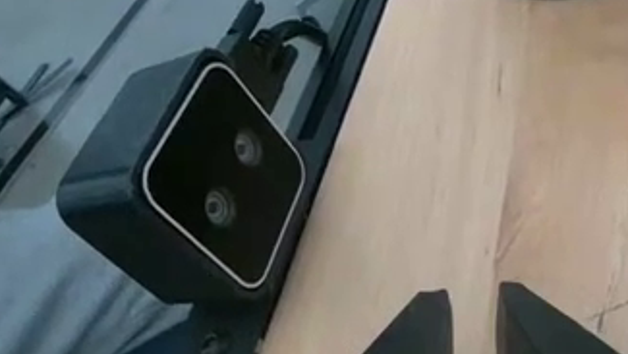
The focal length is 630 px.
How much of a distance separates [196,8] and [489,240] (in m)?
2.157

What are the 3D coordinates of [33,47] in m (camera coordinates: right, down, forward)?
(-1.048, -0.490, 2.604)

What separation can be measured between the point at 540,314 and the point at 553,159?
0.081 metres

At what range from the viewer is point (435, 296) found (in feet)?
0.315

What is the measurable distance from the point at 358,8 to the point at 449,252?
12.7 cm

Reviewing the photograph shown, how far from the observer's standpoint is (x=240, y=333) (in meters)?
0.163

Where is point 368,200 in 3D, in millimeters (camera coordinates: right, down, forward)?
(16, 7, 178)

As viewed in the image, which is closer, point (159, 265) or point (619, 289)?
point (619, 289)

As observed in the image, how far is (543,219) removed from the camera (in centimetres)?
14.6

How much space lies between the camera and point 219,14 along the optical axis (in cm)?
208.1

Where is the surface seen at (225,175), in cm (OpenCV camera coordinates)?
(-2.0, 0.0, 15.2)

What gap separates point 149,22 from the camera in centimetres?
227.9

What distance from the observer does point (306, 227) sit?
0.182 m

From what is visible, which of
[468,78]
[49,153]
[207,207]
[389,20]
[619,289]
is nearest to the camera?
[619,289]

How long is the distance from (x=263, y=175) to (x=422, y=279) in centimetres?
4.8

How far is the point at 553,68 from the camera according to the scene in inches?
7.03

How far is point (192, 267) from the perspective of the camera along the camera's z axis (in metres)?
0.146

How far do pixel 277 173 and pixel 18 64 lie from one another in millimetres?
2646

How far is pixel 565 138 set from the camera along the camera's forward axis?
15.9cm

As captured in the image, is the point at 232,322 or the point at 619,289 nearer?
the point at 619,289

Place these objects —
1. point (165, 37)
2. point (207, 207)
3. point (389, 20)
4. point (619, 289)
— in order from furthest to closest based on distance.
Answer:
point (165, 37), point (389, 20), point (207, 207), point (619, 289)

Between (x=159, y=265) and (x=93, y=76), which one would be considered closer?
(x=159, y=265)
